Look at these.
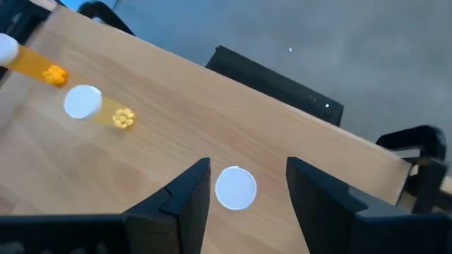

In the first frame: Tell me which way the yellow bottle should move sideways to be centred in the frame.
right
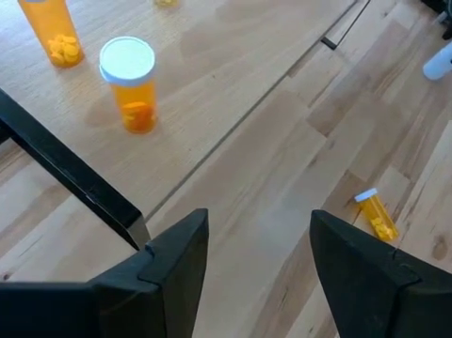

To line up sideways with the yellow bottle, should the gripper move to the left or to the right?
left
